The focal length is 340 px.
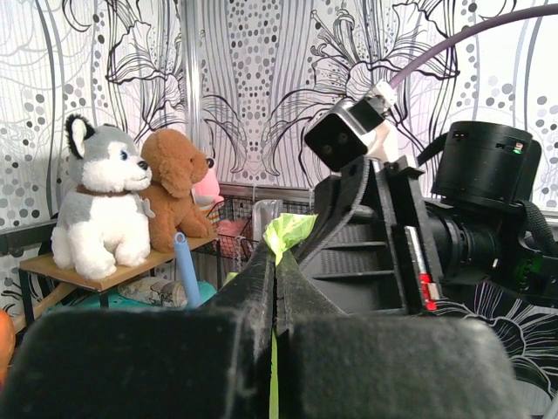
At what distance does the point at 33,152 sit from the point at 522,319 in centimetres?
98.2

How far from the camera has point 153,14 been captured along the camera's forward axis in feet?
2.59

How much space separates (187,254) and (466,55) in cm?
62.0

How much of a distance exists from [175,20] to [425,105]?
639 mm

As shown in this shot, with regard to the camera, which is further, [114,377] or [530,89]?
[530,89]

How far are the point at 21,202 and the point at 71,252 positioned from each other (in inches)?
6.95

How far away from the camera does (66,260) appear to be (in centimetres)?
52.0

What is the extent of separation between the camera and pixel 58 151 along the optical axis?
0.64m

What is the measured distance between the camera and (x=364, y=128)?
0.668 feet

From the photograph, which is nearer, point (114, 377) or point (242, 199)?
point (114, 377)

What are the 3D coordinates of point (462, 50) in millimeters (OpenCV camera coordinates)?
(340, -305, 624)

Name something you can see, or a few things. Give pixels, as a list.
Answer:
- bag [289, 230]

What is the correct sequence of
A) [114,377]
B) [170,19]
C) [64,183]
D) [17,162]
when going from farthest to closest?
[170,19]
[64,183]
[17,162]
[114,377]

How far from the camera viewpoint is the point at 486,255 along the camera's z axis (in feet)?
0.68

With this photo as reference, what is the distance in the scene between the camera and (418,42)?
65.6cm

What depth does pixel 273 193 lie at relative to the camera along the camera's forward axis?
33.50 inches

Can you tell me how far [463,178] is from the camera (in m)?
0.21

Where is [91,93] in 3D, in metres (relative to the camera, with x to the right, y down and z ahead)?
(-0.380, -0.244, 0.681)
